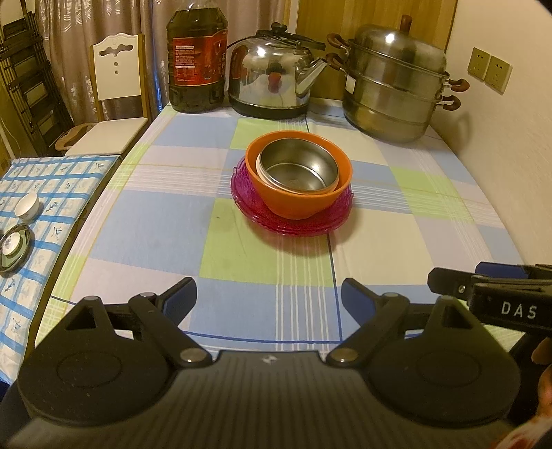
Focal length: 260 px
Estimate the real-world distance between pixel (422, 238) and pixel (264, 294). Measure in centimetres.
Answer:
28.0 cm.
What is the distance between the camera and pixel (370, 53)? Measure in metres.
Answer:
0.469 m.
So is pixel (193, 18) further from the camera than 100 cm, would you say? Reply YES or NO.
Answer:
NO.
